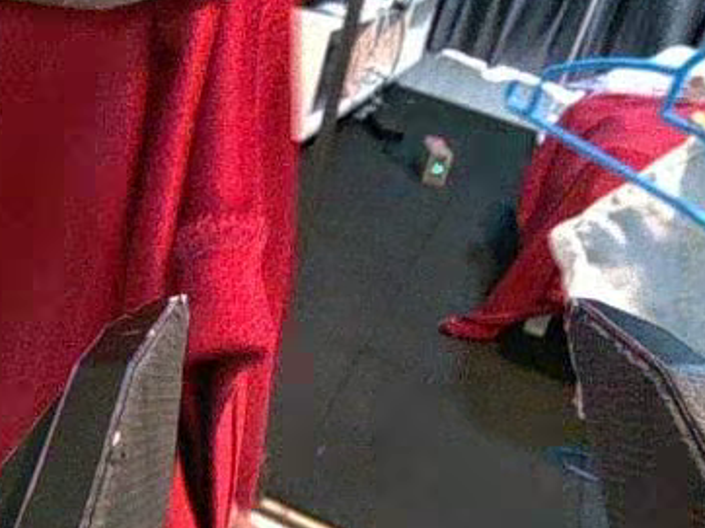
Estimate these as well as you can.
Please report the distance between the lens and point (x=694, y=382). Roughly 3.5 in
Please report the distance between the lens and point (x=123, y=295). Roughly 5.1 in
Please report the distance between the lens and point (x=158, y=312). Roughly 4.0 in
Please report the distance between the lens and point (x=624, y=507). Roughly 3.7 in
